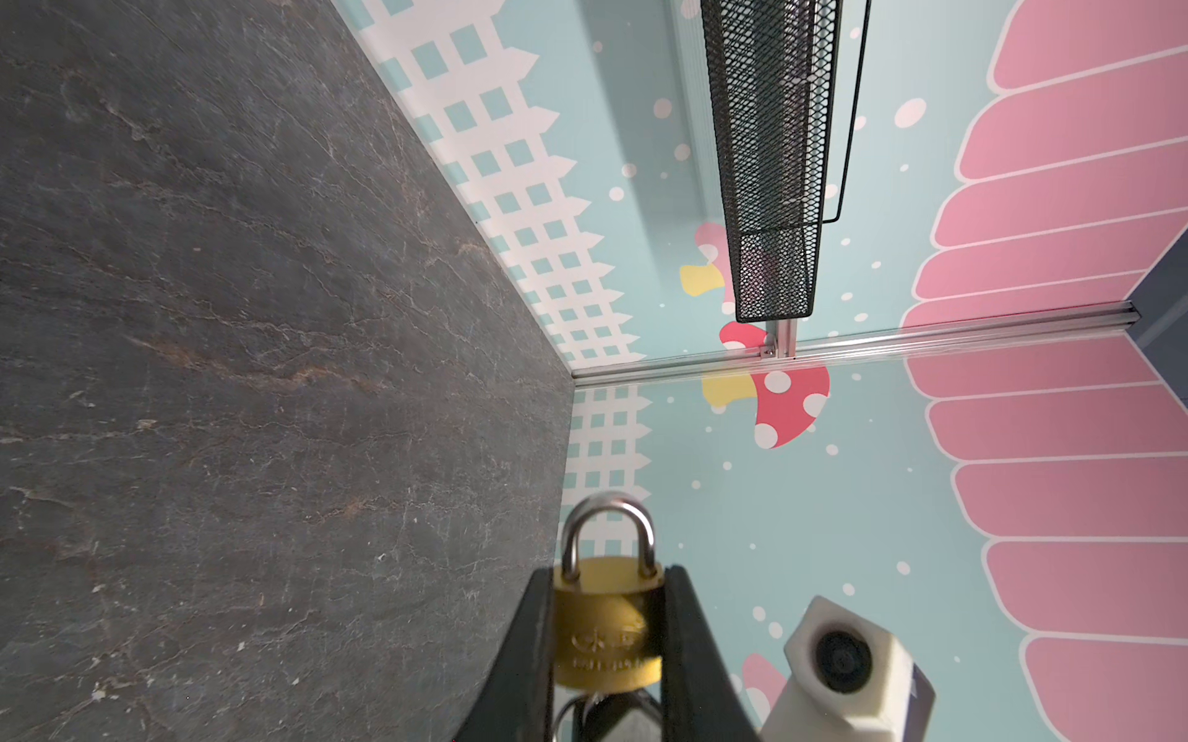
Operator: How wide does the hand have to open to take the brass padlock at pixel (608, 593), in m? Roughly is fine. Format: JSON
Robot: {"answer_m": 0.02}
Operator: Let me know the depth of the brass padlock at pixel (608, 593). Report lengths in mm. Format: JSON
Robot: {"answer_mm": 81}
